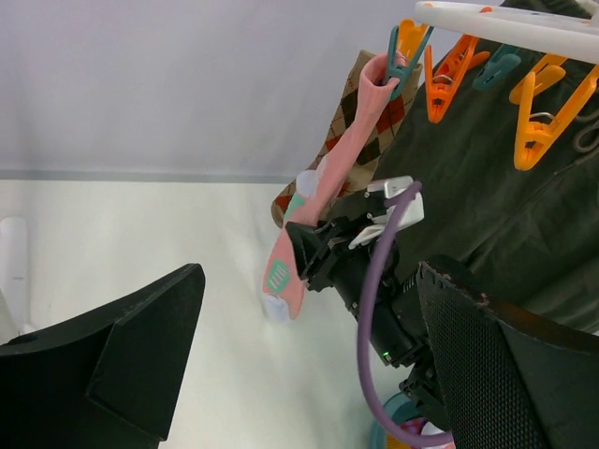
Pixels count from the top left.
**Question:** Please identify which of point x=74, y=353 and point x=80, y=115 is nearest the camera.
**Answer:** Point x=74, y=353

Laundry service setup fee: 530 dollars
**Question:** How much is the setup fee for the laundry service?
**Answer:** 530 dollars

**Question:** Order point x=256, y=56 and the pink sock seen at x=323, y=192 by distance to the camera: which is closest?
**Answer:** The pink sock seen at x=323, y=192

**Question:** the depth at point x=468, y=260?
**Answer:** 0.528 m

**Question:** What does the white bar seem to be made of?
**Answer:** Plastic

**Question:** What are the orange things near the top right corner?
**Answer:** Clothes clips

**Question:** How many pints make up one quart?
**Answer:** There are two pints in one quart.

**Question:** How far apart are point x=80, y=115 and the pink sock seen at x=323, y=192 in real space, point to point?
**Answer:** 0.401 m

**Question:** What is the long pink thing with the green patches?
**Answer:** It is a sock that has been hung up.

